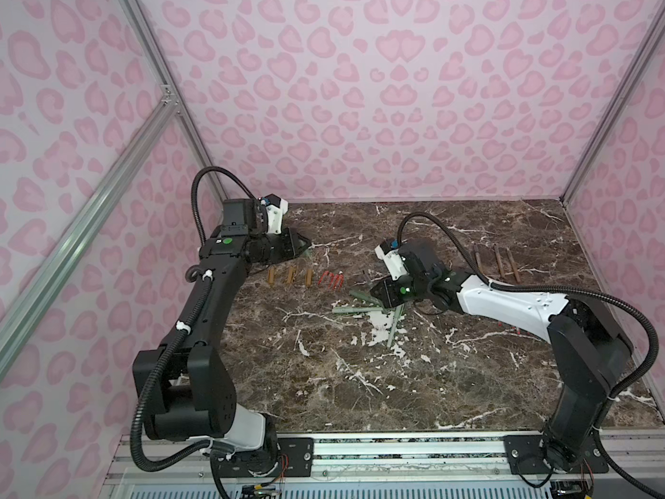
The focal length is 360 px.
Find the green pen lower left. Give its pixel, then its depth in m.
(337, 309), 0.965 m
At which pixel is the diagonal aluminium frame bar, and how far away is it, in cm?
(21, 308), 54.2 cm
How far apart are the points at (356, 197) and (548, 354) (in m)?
0.755
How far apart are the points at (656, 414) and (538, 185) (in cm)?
71.5
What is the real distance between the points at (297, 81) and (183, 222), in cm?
51.5
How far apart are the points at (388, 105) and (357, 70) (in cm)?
12.7
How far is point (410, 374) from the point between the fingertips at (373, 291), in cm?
21.9
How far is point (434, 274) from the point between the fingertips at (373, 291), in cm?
22.1
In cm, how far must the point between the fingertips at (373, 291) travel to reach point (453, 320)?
24.2
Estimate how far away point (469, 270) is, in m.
0.669
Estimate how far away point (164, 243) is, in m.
0.940
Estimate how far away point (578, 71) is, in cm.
93.5
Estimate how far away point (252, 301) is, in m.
0.989
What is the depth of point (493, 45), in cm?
88.9
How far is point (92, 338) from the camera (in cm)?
71.3
